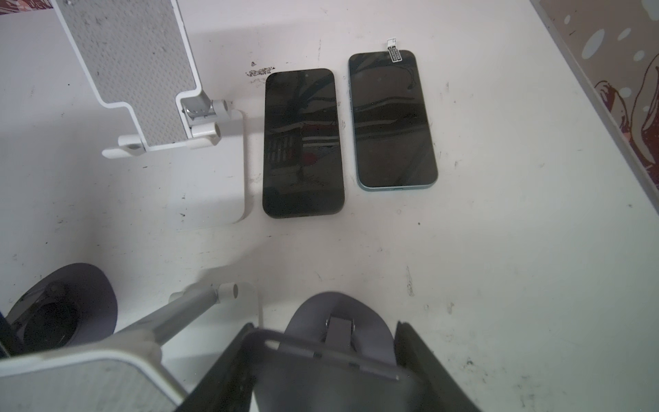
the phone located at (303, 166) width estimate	3 in
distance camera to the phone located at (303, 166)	8 in
